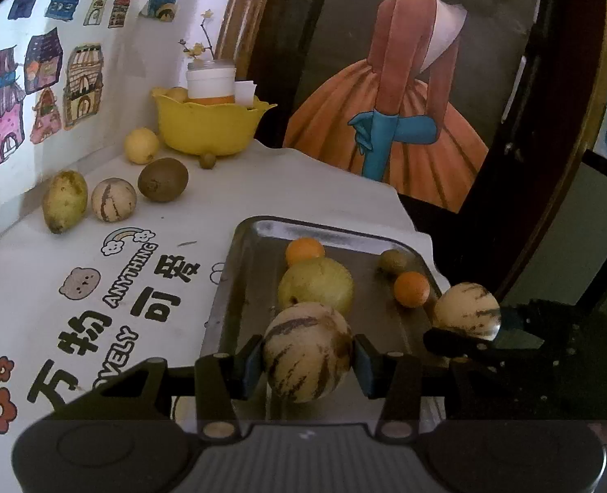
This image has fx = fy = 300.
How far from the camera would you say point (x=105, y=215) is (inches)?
About 9.9 in
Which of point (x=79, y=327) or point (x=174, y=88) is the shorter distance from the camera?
Point (x=79, y=327)
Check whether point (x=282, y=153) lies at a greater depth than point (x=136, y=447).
Yes
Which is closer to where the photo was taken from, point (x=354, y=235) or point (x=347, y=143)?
Point (x=354, y=235)
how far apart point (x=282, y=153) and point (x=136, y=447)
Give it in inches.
About 22.9 in
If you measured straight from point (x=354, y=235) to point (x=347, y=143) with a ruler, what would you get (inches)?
About 21.8 in
